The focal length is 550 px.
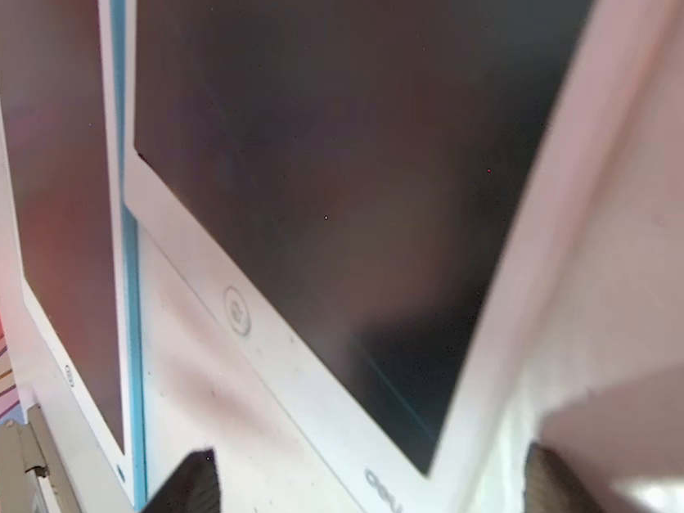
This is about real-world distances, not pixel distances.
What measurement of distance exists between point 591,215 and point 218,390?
0.488ft

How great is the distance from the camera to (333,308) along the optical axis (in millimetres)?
128

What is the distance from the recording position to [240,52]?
0.12 meters

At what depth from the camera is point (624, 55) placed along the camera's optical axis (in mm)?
65

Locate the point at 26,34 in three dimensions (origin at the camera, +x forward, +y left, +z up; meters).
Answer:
(0.263, 0.151, 0.100)

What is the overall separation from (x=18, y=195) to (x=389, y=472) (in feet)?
1.10

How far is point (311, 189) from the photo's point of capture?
0.392ft

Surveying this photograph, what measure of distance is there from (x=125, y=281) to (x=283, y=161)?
0.14m

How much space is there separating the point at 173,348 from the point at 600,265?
0.575 ft

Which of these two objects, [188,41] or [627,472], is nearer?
[627,472]

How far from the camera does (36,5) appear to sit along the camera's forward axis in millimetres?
235

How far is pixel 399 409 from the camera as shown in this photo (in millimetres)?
123

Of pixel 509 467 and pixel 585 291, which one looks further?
pixel 509 467

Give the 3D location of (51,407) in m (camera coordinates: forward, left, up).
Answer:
(0.465, 0.223, -0.105)

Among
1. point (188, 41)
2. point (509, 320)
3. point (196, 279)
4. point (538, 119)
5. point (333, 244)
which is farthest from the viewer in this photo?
point (196, 279)

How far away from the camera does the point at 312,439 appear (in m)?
0.15

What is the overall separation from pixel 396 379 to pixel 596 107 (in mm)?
69

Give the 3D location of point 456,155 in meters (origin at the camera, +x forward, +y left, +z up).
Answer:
(0.090, -0.019, 0.016)

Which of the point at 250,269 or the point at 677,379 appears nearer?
the point at 677,379

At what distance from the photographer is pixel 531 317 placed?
94mm

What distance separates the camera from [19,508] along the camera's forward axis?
0.47 metres

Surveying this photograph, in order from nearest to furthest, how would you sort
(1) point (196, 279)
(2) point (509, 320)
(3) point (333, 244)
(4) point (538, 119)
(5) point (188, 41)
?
(4) point (538, 119) → (2) point (509, 320) → (3) point (333, 244) → (5) point (188, 41) → (1) point (196, 279)
